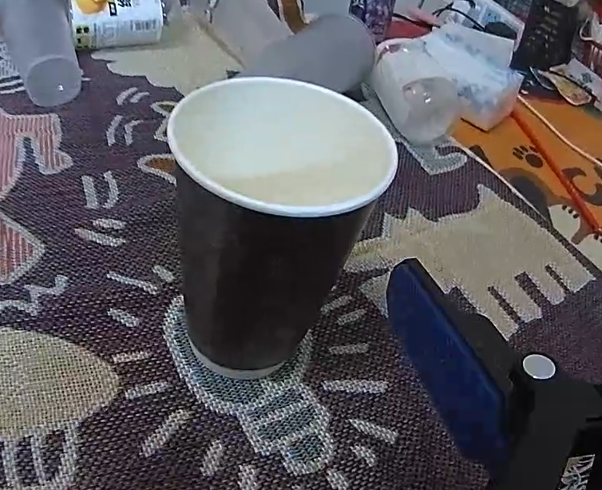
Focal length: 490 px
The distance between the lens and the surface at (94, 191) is 13.0 inches.
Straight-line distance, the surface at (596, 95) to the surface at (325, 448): 27.8 inches.
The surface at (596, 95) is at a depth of 26.2 inches.
